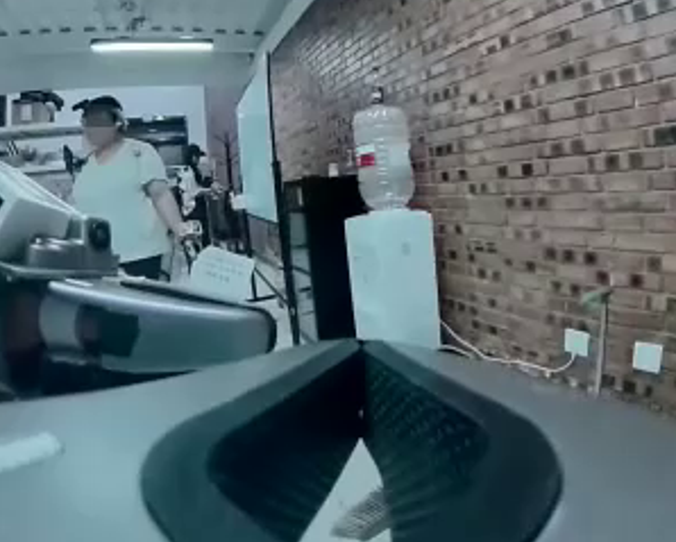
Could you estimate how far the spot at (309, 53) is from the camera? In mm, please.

Close to 2374 mm.

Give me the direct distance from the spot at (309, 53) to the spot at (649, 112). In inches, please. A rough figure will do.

Just about 96 in.

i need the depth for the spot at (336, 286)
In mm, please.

1988 mm or so.

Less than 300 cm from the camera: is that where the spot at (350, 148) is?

Yes

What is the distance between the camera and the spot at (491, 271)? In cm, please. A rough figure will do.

137 cm.

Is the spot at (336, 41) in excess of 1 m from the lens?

Yes

